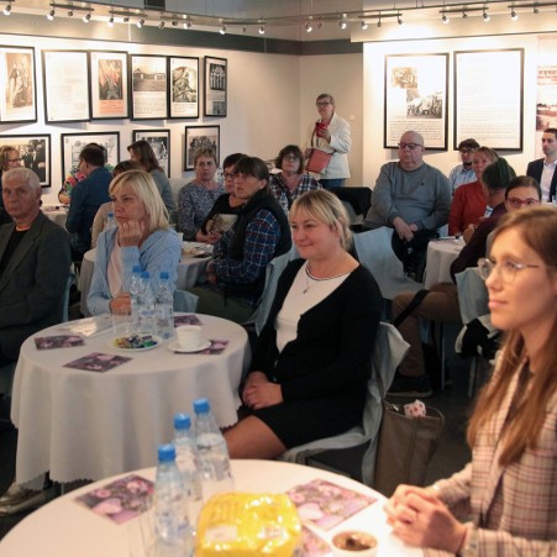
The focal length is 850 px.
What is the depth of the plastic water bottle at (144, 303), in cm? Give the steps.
Edge pixels: (142, 270), (144, 335)
Physical size ~ 29.0 cm
Size in pixels = sqrt((144 - 142)**2 + (335 - 270)**2) = 65 px
Distance = focal length * physical size / size in pixels = 850 * 29.0 / 65 = 379.2 cm
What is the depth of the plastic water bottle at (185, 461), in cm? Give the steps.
Edge pixels: (179, 412), (195, 521)
Physical size ~ 26.1 cm
Size in pixels = sqrt((195 - 179)**2 + (521 - 412)**2) = 110 px
Distance = focal length * physical size / size in pixels = 850 * 26.1 / 110 = 201.7 cm
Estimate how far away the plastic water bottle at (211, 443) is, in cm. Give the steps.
Edge pixels: (201, 398), (218, 493)
Physical size ~ 24.8 cm
Size in pixels = sqrt((218 - 201)**2 + (493 - 398)**2) = 97 px
Distance = focal length * physical size / size in pixels = 850 * 24.8 / 97 = 217.3 cm
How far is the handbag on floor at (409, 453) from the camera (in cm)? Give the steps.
Edge pixels: (410, 403), (389, 496)
Physical size ~ 30.5 cm
Size in pixels = sqrt((410 - 389)**2 + (496 - 403)**2) = 95 px
Distance = focal length * physical size / size in pixels = 850 * 30.5 / 95 = 272.9 cm
